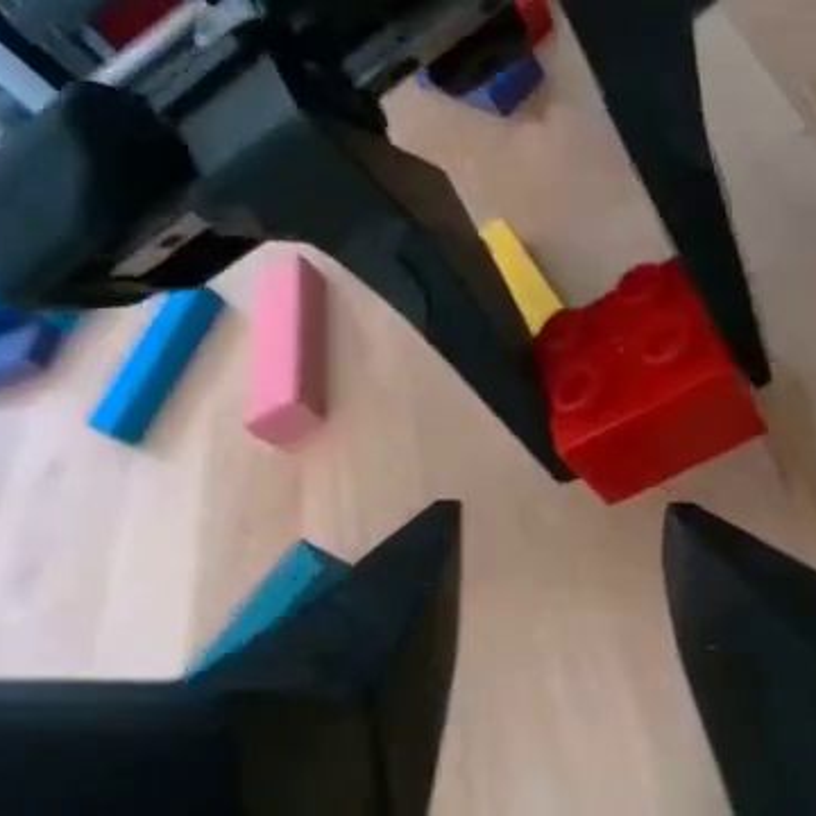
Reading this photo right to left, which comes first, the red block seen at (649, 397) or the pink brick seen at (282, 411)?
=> The red block.
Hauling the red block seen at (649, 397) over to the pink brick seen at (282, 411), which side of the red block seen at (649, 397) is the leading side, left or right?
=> Left.
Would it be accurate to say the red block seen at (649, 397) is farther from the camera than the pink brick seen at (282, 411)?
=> No.
